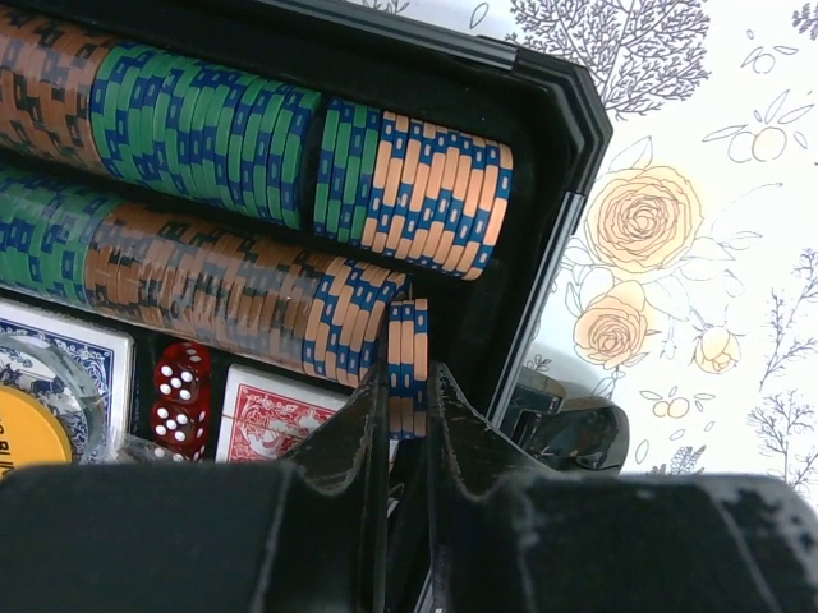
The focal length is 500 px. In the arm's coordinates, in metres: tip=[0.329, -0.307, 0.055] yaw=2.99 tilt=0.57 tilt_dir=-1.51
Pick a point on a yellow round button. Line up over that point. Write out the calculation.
Yellow round button: at (32, 434)
Going straight down, the gripper lands at: (425, 325)
Error right in the image ≈ -0.135 m
Error up in the image ≈ -0.032 m
Image right, in the arm's axes = (cos(yaw), sin(yaw)) = (cos(2.99), sin(2.99)) = (-0.989, 0.151)
Image up, in the arm's axes = (-sin(yaw), cos(yaw)) = (-0.151, -0.989)
Move = error right * image right + error up * image up = -0.135 * (-0.989, 0.151) + (-0.032) * (-0.151, -0.989) = (0.138, 0.011) m
New position = tip + move = (0.329, -0.307) + (0.138, 0.011) = (0.467, -0.296) m
Length of the move = sqrt(0.138^2 + 0.011^2) = 0.138 m
Already lined up (within 0.02 m)? 0.138 >= 0.02, so no
